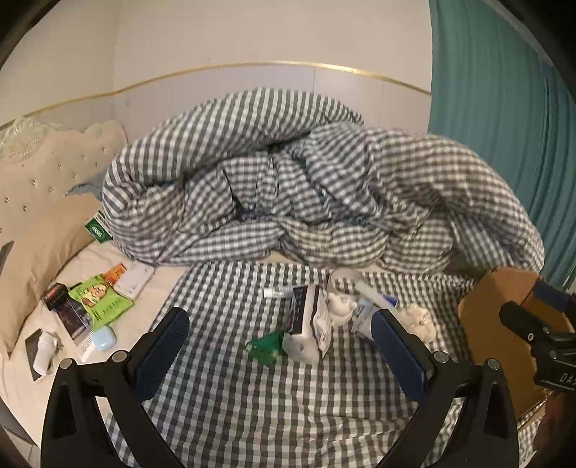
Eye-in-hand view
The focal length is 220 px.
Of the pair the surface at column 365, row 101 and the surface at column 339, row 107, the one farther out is the surface at column 365, row 101.
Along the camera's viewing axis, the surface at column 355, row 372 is 0.322 meters out.
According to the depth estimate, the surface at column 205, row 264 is 0.511 meters from the camera.
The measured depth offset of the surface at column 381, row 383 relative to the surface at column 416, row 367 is 0.234 meters.
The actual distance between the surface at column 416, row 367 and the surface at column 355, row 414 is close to 0.295 meters.
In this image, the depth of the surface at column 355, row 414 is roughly 0.256 meters.
